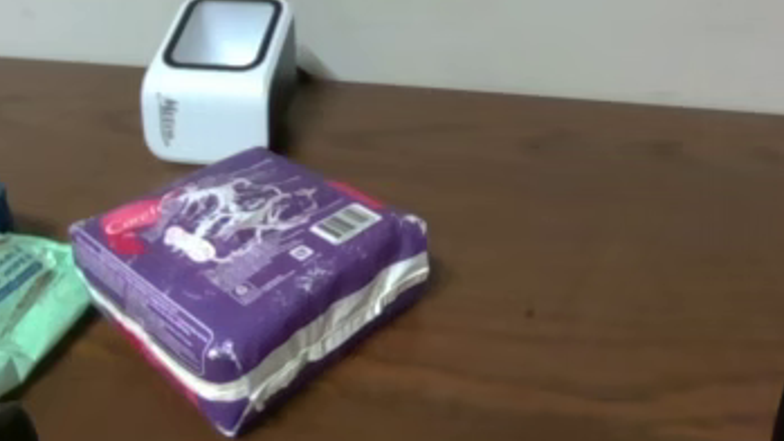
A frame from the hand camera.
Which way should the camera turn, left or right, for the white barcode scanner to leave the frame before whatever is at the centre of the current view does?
Right.

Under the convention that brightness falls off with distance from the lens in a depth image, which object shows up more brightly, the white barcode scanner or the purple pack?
The purple pack.

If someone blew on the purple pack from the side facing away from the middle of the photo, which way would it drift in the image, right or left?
Right.

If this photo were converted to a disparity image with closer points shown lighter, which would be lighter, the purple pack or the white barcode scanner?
The purple pack.

